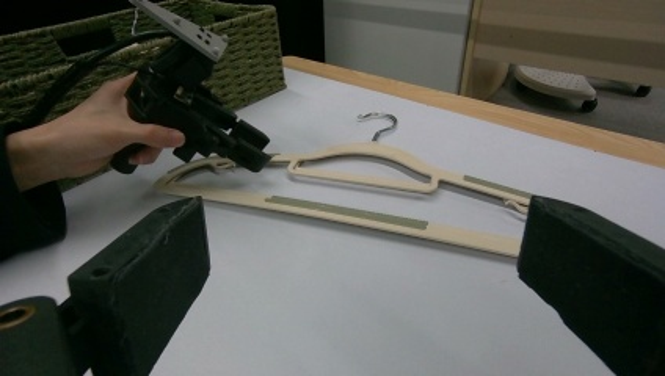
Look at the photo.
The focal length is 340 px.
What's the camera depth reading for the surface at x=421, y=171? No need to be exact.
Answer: 352 mm.
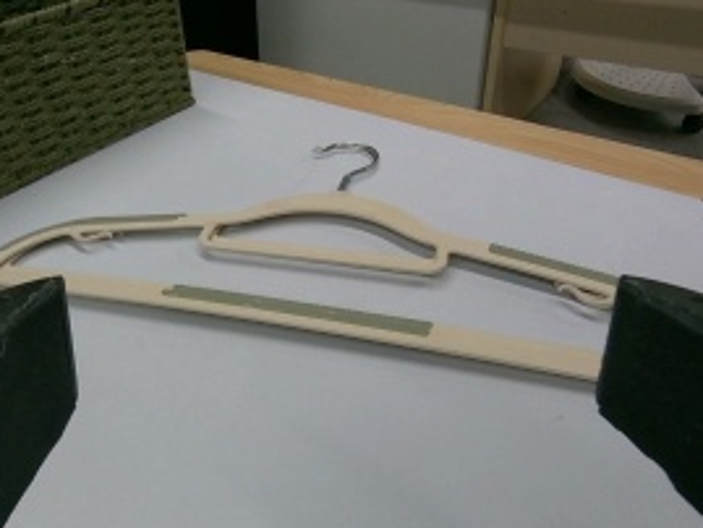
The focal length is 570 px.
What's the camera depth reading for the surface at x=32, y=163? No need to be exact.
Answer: 428 mm.
